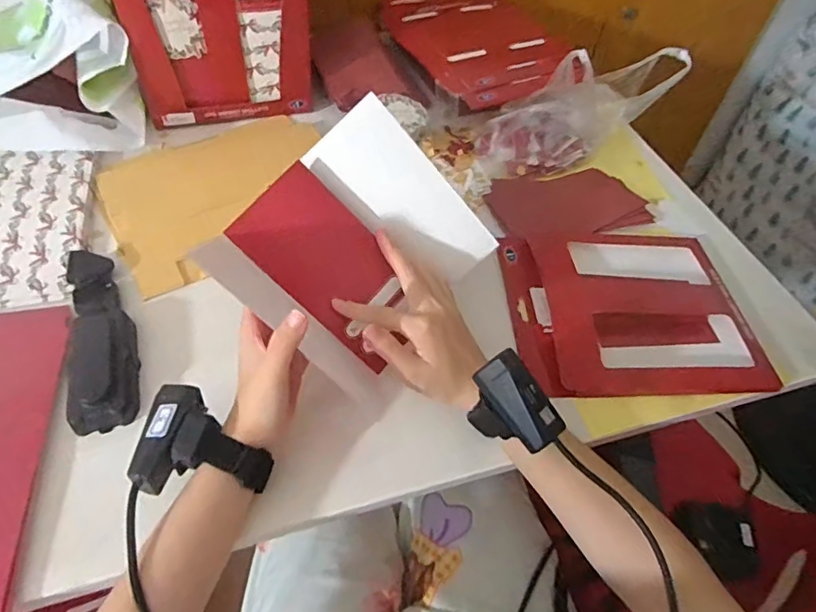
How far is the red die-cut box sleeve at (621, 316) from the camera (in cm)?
52.7
